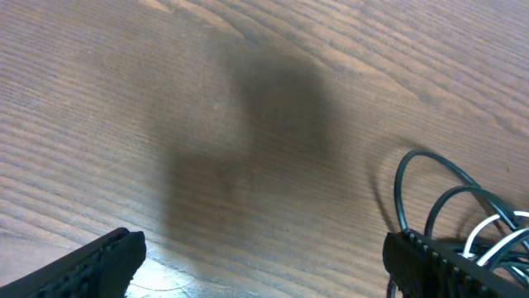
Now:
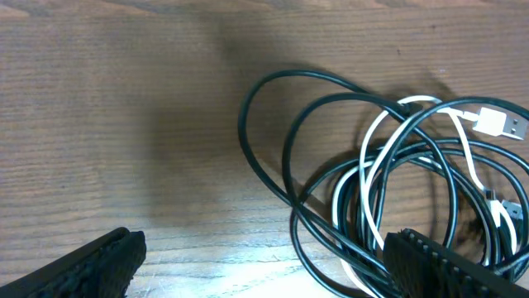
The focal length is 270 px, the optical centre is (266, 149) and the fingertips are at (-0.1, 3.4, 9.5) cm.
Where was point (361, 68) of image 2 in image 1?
[475, 171]
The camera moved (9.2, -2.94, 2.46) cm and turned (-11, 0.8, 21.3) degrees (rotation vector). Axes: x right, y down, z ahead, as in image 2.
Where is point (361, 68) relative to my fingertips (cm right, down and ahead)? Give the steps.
Same point in image 1: (475, 171)
Lens distortion: small
Without the rotation = (475, 171) rotated by (11, -0.8, -21.3) degrees = (459, 42)
Disparity in x = 459 - 361 = 98 px
Pixels from centre = 459 - 266 = 193 px
Depth = (focal length × move right - pixels from centre × move ahead) / disparity = (270 × 9.2 - 193 × 2.46) / 98 = (2484 - 474.78) / 98 = 2009.22 / 98 = 20.5 cm
Right of the camera = (x - centre x) × depth / focal length = (361 - 266) × 20.5 / 270 = 7.2 cm
Down from the camera = (y - centre y) × depth / focal length = (68 - 149) × 20.5 / 270 = -6.2 cm
Offset = (right, down, depth) - fingertips = (7.2, -6.2, 20.5) - (-0.1, 3.4, 9.5) = (7.3, -9.6, 11.0) cm
Would the fingertips close on that exact spot? no
